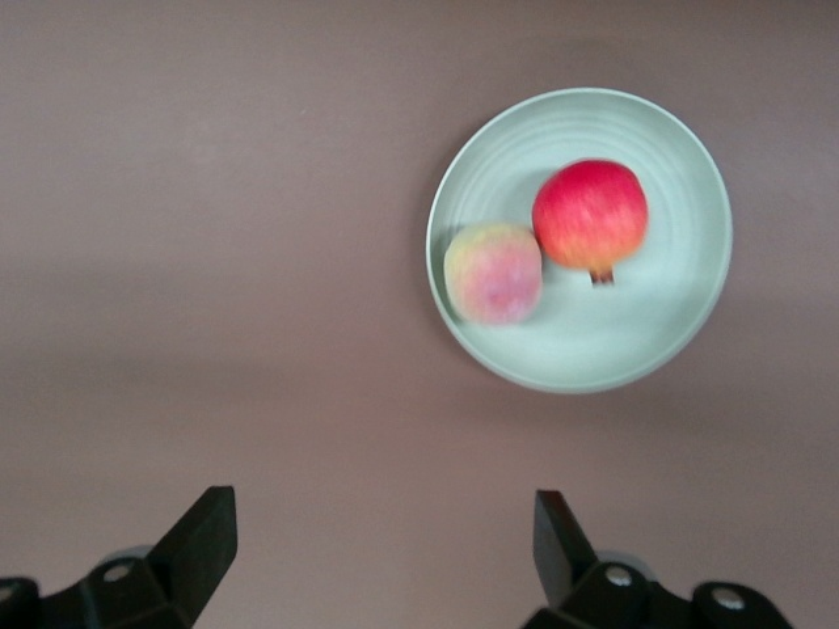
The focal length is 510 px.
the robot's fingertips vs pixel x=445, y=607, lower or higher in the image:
higher
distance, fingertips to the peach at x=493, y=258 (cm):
21.8
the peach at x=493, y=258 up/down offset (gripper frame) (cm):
up by 7.7
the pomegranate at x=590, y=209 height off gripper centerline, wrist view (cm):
up by 11.0
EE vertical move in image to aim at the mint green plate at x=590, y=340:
up
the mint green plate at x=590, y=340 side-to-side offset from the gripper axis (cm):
right by 14.9
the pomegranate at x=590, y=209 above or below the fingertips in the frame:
above
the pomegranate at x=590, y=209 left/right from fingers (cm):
right by 12.3
